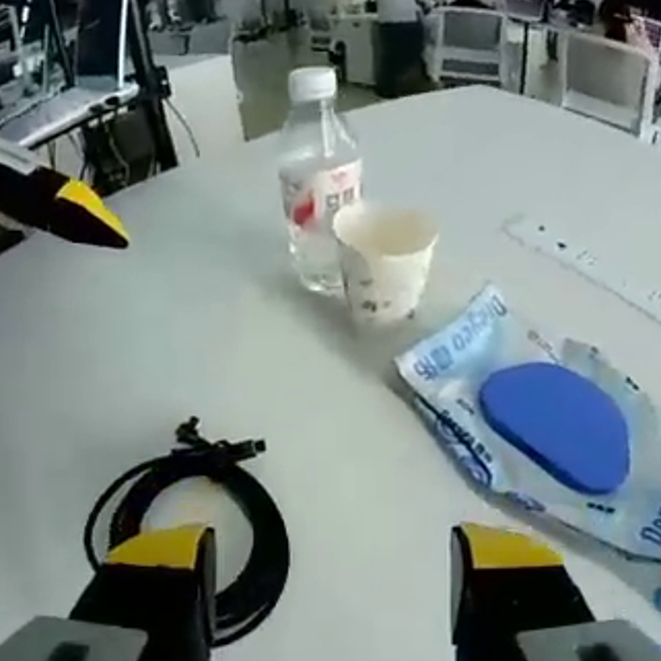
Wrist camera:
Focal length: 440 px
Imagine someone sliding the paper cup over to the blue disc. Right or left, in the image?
right
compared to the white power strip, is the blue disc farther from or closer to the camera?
closer
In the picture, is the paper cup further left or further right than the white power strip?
left
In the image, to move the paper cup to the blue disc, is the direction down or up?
down
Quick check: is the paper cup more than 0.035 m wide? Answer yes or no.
yes
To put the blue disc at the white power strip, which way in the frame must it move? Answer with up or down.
up
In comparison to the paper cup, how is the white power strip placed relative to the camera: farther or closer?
farther
